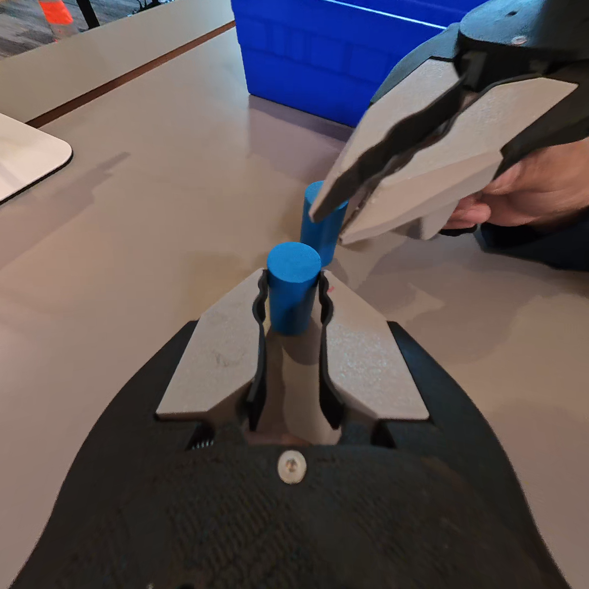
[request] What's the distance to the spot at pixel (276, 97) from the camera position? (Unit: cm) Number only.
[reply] 32.8
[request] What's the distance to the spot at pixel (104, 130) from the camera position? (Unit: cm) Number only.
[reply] 28.0
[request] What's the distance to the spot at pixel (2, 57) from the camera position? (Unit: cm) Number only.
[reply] 193.4
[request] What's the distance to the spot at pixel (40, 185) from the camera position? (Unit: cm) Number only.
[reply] 23.3
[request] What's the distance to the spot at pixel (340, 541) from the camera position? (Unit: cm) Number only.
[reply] 4.1
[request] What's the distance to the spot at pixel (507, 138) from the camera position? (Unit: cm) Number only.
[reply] 9.2
